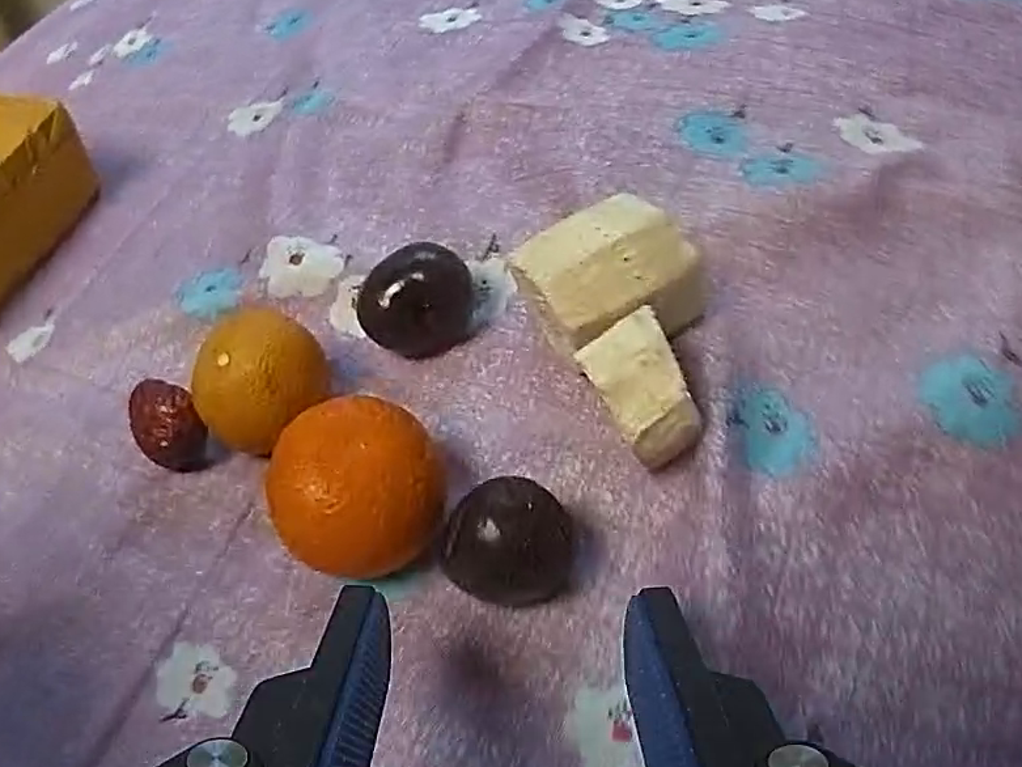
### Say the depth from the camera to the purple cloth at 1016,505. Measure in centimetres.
Close to 13.9 cm.

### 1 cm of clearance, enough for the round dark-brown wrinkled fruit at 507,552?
no

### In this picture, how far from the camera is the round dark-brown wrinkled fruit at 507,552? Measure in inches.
5.3 in.

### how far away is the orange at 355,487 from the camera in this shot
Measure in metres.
The orange at 355,487 sits about 0.141 m away.

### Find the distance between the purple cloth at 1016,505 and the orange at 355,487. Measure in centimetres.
The distance is about 13.1 cm.

